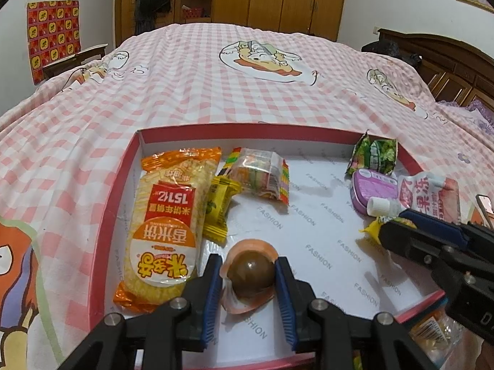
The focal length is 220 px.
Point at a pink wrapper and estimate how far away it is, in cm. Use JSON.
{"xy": [251, 276], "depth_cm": 10.3}
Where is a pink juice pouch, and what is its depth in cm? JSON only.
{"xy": [431, 197], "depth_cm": 13.2}
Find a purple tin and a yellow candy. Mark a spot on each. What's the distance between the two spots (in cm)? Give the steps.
Purple tin: pixel (371, 190), depth ~ 16.2 cm
Yellow candy: pixel (218, 207), depth ~ 13.5 cm
Difference across the image ~ 12.2 cm
Depth difference = 16.2 - 13.5 = 2.7 cm
Straight-line distance = sqrt(difference across the image**2 + depth difference**2) = sqrt(12.2**2 + 2.7**2) = 12.5 cm
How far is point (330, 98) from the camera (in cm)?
39.6
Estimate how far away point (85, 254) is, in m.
0.115
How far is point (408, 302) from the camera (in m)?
0.115
